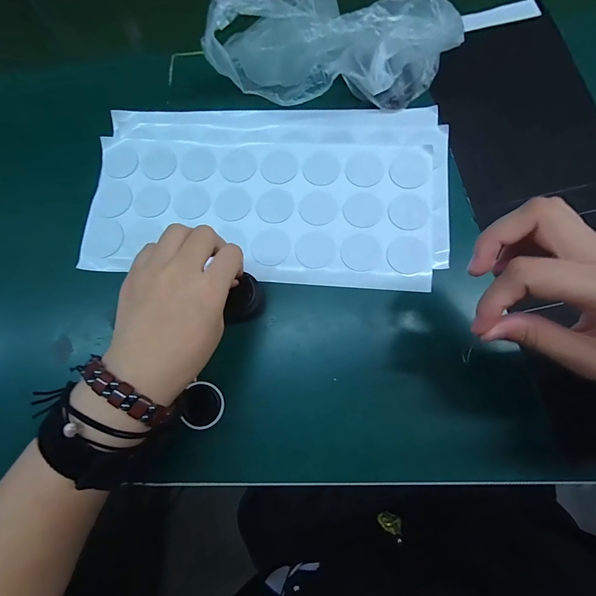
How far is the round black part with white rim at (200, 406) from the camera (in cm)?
28.2
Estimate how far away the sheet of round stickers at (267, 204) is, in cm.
31.7
